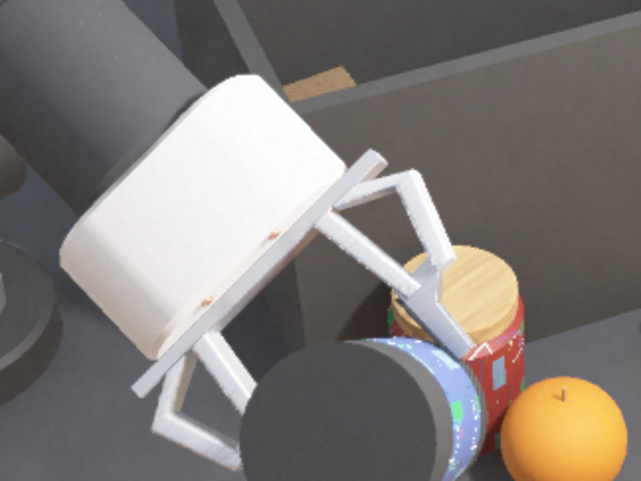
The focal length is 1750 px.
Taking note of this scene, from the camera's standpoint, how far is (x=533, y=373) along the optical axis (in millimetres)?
1057

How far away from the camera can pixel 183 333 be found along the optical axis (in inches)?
25.32

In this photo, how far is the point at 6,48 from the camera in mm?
636

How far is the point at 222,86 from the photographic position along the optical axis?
24.82 inches

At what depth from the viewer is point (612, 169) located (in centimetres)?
100.3

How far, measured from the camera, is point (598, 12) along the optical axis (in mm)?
1255

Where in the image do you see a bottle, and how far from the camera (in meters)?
[359, 434], 0.521 meters
